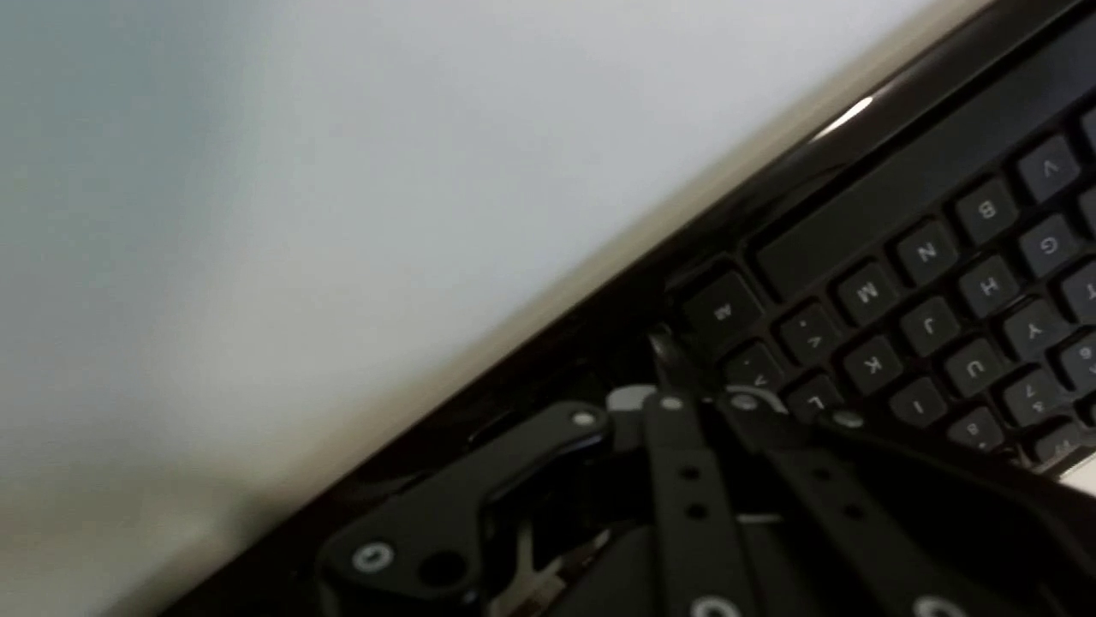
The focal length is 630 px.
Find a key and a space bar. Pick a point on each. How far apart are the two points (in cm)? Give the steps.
Key: pixel (723, 309), depth ≈ 17.4 cm
Space bar: pixel (926, 172), depth ≈ 16.8 cm
Offset in the image plane ≈ 6.4 cm
Depth offset = 17.4 − 16.8 = 0.6 cm
Straight-line distance = √(offset in the image plane² + depth offset²) = √(6.4² + 0.6²) = 6.4 cm
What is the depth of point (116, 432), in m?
0.18
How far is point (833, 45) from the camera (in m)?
0.17
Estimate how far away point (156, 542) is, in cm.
19.0
